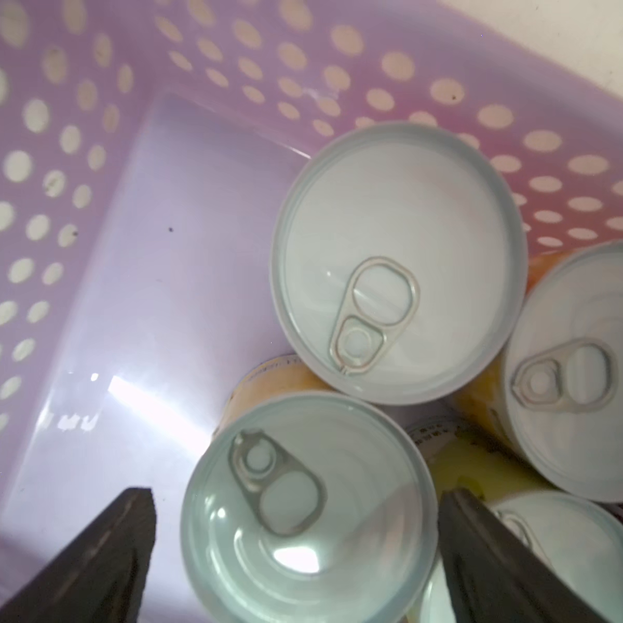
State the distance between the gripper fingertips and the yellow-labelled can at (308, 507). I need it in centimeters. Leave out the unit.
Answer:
0.6
